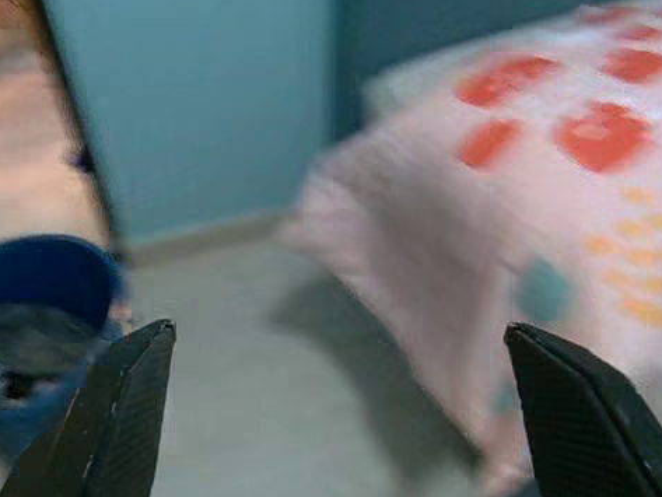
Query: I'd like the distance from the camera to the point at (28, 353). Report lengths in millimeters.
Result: 782 mm
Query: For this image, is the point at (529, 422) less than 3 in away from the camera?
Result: no
